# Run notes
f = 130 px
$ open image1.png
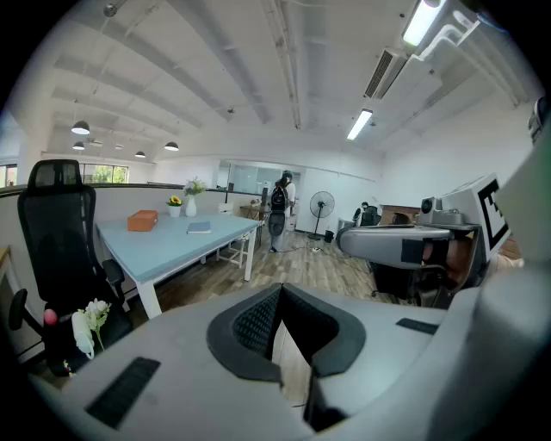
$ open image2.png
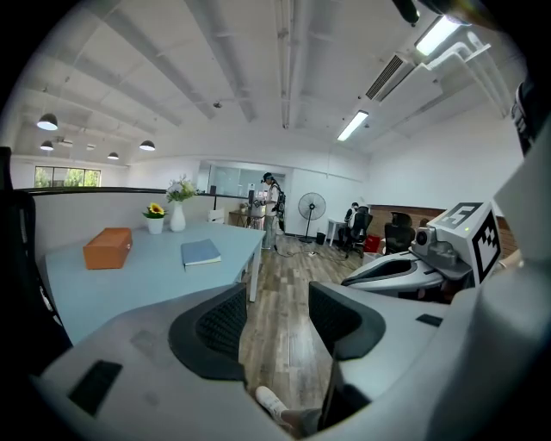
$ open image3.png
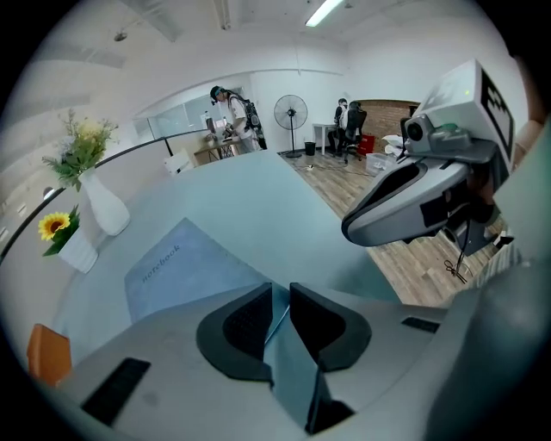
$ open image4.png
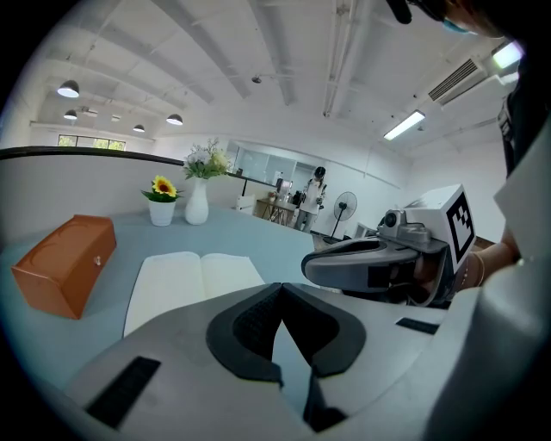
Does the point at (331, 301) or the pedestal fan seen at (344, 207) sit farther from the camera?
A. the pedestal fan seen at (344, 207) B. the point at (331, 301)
A
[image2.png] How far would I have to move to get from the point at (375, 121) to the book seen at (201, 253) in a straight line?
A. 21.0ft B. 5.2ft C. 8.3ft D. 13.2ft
D
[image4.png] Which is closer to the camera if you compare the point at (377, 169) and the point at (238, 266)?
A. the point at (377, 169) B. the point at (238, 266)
B
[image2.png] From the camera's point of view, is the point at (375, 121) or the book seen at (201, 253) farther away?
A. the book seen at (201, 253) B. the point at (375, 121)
B
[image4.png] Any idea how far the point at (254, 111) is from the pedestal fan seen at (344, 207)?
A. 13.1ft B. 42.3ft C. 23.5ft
A
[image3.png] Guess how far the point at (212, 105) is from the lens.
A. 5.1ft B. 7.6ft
B
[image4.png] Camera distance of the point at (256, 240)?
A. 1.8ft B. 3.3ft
A
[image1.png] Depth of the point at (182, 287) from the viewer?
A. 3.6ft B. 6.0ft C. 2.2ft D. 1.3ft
A
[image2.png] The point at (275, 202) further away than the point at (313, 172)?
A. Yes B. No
B
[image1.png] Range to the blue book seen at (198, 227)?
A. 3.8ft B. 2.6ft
B
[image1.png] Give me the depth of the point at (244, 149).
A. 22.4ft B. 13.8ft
B
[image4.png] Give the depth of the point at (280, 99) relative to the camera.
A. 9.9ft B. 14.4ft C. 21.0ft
A
